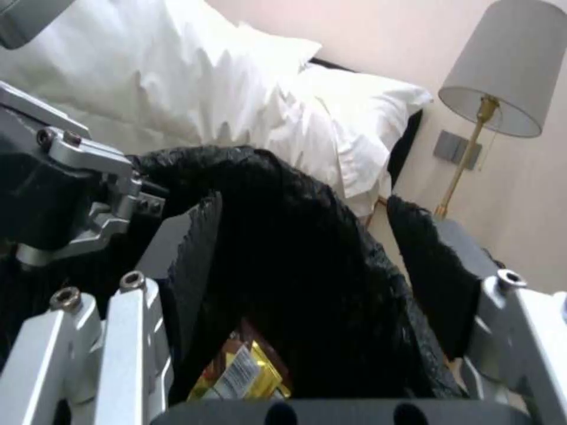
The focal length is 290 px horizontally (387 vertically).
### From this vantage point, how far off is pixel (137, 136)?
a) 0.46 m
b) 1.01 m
a

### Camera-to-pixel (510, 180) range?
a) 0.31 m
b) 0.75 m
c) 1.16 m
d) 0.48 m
c

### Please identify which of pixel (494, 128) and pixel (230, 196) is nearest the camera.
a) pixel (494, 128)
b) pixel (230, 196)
b

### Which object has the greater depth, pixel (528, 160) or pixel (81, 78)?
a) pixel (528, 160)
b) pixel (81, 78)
a

